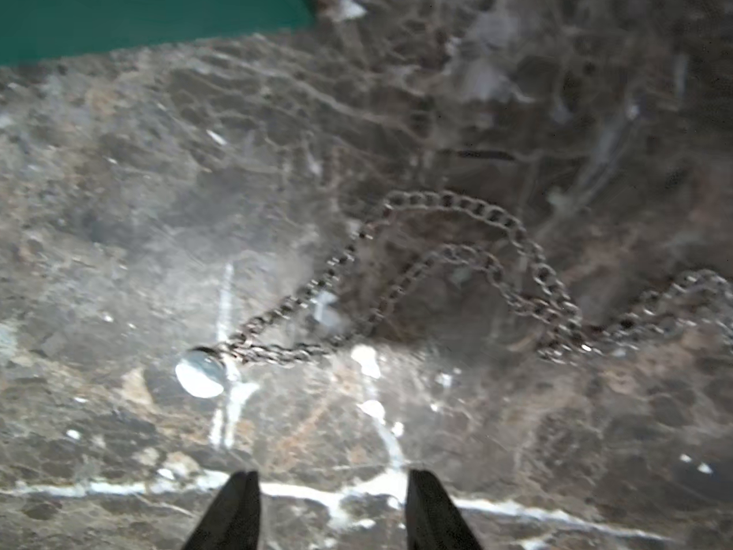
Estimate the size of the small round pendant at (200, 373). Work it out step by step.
Actual size: about 1.9 cm
Edge pixels: (200, 347), (200, 397)
Size in pixels = 397 - 347 = 50 px
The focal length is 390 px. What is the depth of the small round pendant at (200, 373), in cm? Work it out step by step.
Distance = focal length * actual size / size in pixels = 390 * 1.9 / 50 = 14.8 cm
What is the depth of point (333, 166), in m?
0.119
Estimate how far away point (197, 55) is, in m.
0.114
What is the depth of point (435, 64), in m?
0.109
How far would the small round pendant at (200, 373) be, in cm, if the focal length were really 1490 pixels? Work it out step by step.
Distance = focal length * actual size / size in pixels = 1490 * 1.9 / 50 = 56.6 cm
